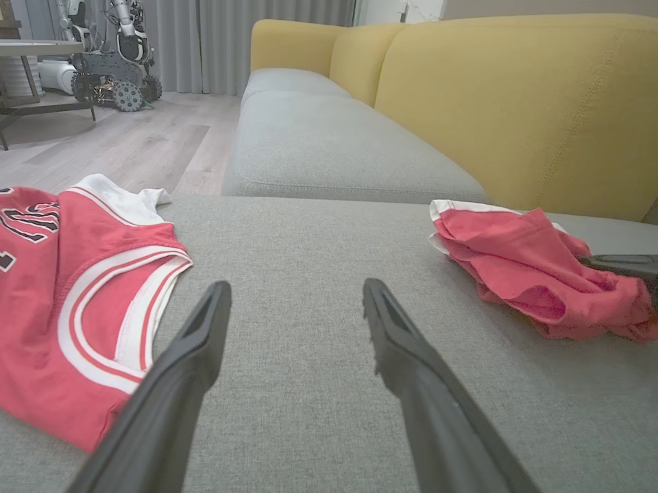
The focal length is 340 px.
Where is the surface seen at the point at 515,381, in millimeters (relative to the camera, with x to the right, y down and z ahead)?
(132, 96, 244)

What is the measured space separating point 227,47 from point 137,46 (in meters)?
1.075

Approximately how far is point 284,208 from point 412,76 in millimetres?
1034

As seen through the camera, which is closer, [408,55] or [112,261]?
[112,261]

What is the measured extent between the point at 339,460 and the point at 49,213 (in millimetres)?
298

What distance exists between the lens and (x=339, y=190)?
65.2 cm

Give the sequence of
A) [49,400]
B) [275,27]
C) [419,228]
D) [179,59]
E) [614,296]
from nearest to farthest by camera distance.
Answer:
[49,400]
[614,296]
[419,228]
[275,27]
[179,59]

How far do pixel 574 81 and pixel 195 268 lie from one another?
0.718 metres

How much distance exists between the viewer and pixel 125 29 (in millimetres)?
2254

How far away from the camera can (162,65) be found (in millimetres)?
3195

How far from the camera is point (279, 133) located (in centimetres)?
83.0

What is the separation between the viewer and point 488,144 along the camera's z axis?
82.0 cm

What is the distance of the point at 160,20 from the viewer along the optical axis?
9.918 feet

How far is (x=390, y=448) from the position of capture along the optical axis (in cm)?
19.4

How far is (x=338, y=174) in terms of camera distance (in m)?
0.672

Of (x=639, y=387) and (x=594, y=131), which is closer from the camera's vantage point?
(x=639, y=387)

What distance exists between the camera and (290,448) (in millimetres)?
184

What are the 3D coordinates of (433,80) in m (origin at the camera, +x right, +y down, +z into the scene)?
(0.324, -0.519, 1.097)

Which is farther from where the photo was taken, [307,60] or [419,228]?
[307,60]

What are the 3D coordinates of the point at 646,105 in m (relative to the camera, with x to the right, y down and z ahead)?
(0.548, -0.244, 0.615)

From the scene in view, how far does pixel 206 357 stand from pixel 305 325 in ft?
0.602

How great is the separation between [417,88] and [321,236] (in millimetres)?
1021

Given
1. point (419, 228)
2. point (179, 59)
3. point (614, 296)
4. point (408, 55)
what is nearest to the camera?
point (614, 296)
